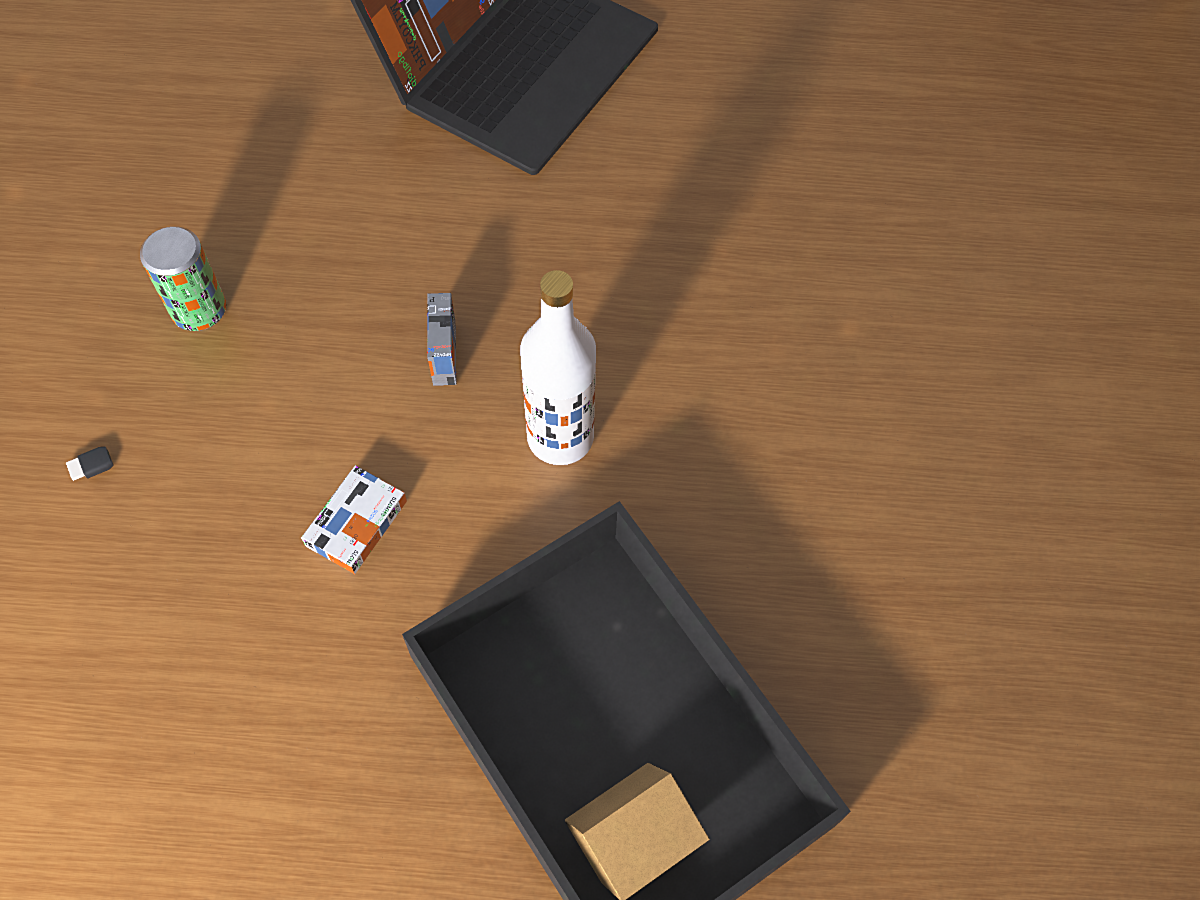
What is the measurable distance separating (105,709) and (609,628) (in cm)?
51.9

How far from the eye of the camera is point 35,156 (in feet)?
5.194

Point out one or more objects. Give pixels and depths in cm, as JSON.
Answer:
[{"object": "box", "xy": [637, 830], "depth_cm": 113.4}, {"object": "laptop", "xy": [505, 65], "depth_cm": 164.8}]

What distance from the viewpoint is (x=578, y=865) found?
3.943ft

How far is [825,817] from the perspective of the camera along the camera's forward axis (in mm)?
1211

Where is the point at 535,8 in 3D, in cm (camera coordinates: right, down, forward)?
(-8.8, -60.0, 169.5)

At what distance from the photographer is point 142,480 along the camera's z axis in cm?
138.2

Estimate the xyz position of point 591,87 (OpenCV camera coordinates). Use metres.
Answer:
(-0.011, -0.475, 1.634)

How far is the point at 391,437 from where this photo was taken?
4.628ft

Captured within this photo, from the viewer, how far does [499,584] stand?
1.257m

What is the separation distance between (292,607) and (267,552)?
2.79 inches

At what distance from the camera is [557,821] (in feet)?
4.003

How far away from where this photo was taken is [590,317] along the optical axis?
1488 millimetres

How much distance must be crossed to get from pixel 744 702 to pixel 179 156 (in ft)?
3.228

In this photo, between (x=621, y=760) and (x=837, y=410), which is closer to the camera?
(x=621, y=760)

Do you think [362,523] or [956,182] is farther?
[956,182]

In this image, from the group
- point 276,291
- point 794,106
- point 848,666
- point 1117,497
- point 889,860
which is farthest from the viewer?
point 794,106

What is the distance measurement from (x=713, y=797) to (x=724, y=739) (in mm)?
59
